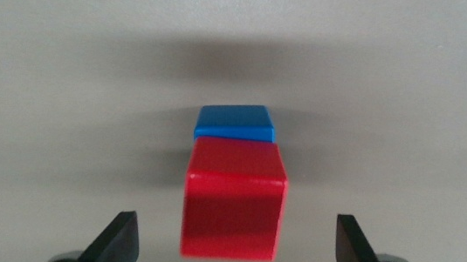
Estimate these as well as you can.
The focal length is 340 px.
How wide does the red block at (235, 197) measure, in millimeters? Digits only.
48
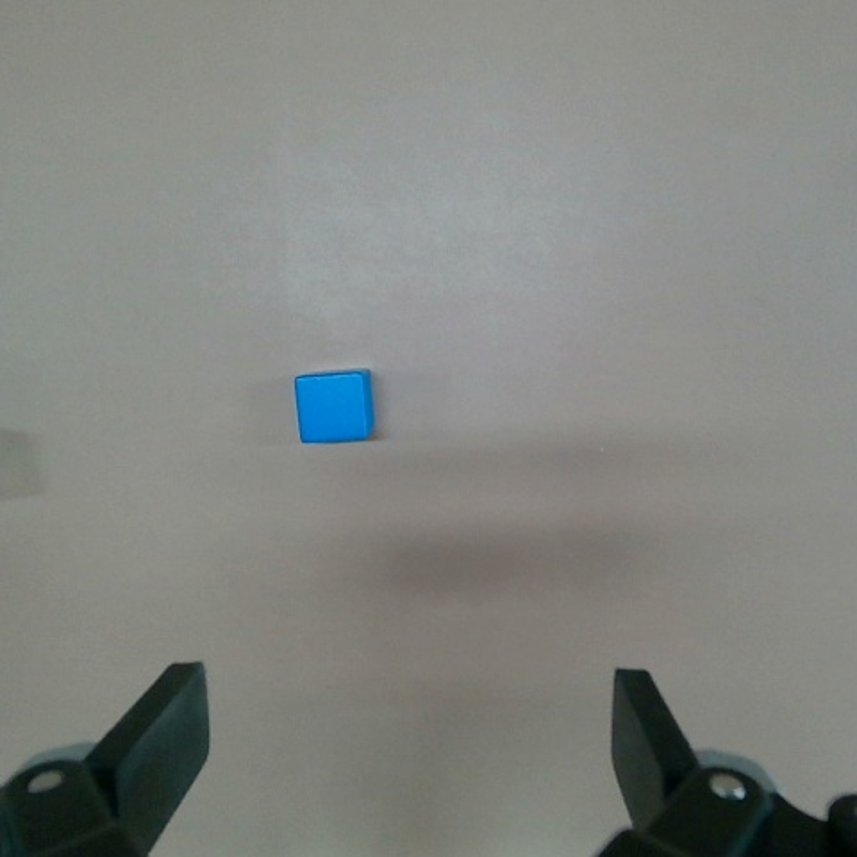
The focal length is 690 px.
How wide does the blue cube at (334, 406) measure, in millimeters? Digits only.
56
